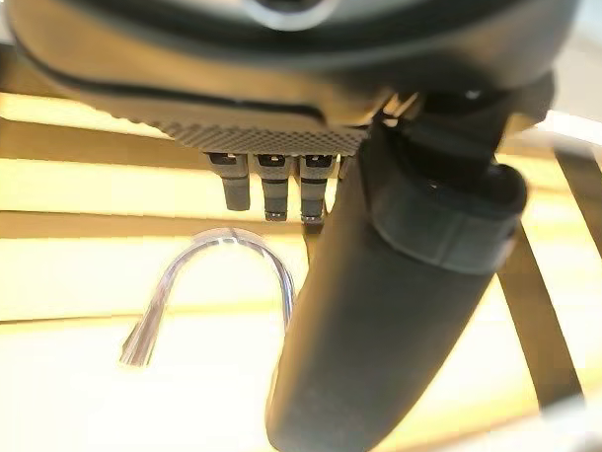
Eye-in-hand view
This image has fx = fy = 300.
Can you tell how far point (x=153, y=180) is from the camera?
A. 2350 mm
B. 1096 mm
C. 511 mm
C
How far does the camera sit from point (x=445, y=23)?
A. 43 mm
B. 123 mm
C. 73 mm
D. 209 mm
A
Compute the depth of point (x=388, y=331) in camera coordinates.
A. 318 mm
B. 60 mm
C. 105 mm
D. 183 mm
B
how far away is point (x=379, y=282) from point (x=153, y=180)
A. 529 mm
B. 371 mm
A
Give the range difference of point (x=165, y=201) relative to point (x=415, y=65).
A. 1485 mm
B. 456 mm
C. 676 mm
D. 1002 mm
B
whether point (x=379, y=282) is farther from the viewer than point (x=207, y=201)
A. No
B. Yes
A
